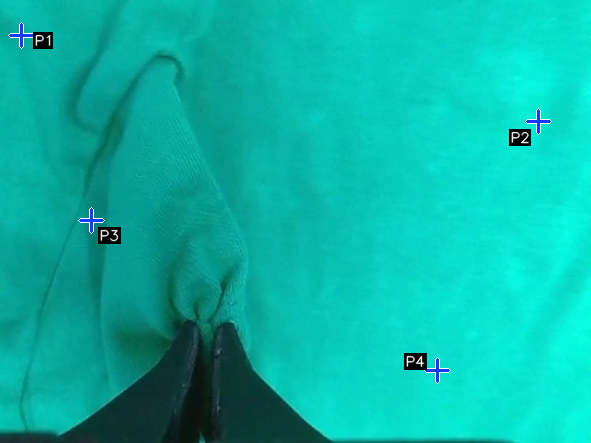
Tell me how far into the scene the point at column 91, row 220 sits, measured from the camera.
15.4 cm
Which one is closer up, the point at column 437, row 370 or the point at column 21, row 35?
the point at column 21, row 35
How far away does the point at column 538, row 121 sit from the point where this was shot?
18.2 cm
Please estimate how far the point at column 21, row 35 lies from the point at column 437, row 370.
17.2 cm
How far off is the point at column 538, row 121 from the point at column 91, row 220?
13.5 cm
